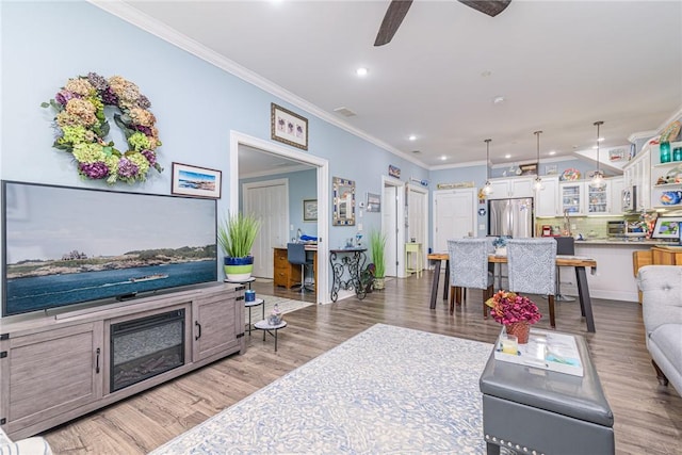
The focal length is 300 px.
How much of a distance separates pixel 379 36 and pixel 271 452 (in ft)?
8.97

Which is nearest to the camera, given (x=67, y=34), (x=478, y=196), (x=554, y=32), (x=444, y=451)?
(x=444, y=451)

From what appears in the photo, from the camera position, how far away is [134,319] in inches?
81.4

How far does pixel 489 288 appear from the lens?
163 inches

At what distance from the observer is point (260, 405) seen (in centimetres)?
198

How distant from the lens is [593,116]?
15.1ft

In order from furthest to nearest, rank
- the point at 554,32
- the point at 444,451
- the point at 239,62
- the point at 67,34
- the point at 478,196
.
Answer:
the point at 478,196 > the point at 239,62 > the point at 554,32 > the point at 67,34 > the point at 444,451

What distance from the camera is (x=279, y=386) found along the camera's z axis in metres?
2.21

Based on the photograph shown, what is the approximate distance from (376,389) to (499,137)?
534cm

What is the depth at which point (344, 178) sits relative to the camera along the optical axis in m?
5.02

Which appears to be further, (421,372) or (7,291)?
(421,372)

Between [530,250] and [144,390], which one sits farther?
[530,250]

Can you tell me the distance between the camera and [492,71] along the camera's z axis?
3.35 meters

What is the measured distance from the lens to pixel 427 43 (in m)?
2.83

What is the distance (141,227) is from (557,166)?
8.38 meters

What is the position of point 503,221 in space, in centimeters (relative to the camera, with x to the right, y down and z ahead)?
(396, -16, 739)

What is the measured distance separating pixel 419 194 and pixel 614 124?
401 centimetres

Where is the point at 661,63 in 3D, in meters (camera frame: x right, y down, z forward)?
(3.31, -1.70, 3.14)

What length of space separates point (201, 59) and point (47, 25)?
114cm

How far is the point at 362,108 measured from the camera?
4363 millimetres

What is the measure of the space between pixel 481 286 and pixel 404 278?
2.98 meters

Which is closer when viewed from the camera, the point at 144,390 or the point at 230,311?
the point at 144,390

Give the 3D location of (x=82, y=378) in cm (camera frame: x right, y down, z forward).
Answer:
(-154, 90, 181)
